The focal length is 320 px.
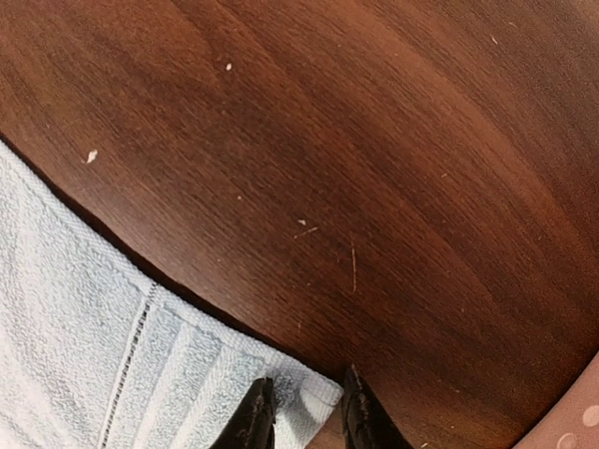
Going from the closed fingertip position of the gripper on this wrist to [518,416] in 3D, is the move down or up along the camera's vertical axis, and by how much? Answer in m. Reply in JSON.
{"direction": "down", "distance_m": 0.027}

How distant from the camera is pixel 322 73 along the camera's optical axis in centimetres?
8.2

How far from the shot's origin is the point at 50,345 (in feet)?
0.318

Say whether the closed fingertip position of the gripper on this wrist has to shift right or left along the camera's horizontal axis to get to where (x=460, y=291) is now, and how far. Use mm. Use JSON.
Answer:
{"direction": "right", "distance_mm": 46}

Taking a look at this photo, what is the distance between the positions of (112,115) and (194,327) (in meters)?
0.073

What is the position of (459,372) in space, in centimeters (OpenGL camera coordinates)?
(5.3, -5.2, -9.2)

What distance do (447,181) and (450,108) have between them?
2.1 cm

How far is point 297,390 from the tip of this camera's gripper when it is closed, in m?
0.004

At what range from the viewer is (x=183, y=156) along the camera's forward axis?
0.086 metres

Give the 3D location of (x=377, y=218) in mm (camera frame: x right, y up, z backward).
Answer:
(20, 1, -86)

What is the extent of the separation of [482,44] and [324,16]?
50mm

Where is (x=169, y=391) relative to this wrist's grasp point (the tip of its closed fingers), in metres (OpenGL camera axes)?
(-0.050, -0.006, -0.004)

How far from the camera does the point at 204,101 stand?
0.084m

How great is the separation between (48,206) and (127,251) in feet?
0.129

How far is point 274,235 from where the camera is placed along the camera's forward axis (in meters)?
0.088

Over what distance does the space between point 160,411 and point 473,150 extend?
5.51 inches

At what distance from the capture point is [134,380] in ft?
0.316

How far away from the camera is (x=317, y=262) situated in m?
0.088

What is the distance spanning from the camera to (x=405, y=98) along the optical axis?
8.2cm

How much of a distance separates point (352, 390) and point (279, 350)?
2.6cm

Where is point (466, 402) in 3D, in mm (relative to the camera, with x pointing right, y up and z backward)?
(60, -66, -94)

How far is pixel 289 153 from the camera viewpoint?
85 mm
